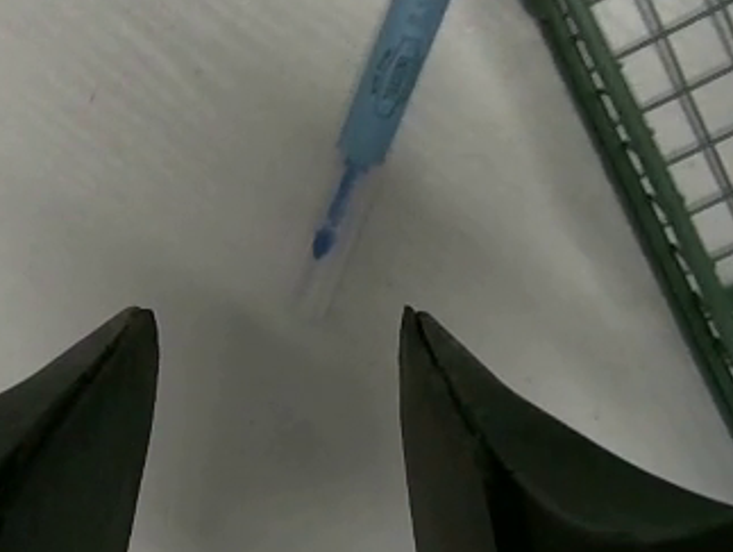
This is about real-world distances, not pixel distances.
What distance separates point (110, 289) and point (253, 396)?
0.143 feet

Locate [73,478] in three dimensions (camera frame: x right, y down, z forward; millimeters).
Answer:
(-33, 22, 98)

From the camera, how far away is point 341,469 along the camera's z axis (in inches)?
8.91

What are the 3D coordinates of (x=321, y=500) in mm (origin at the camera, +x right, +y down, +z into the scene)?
(-12, 57, 230)

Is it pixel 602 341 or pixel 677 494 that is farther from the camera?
pixel 602 341

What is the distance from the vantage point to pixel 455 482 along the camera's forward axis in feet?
0.318

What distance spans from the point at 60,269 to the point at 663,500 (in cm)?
16.9

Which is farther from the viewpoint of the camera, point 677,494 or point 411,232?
point 411,232

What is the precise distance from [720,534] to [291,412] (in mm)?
184

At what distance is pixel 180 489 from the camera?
0.230 metres

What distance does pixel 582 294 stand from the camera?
0.685ft

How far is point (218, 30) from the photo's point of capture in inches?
7.51

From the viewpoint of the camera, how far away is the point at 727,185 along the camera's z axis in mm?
197

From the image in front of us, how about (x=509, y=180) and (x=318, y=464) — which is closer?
(x=509, y=180)

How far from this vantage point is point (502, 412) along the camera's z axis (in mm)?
101

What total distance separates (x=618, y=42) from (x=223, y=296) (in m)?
0.105

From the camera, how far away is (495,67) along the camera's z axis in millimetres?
192

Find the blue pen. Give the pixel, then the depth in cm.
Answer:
[416, 17], 18.6 cm
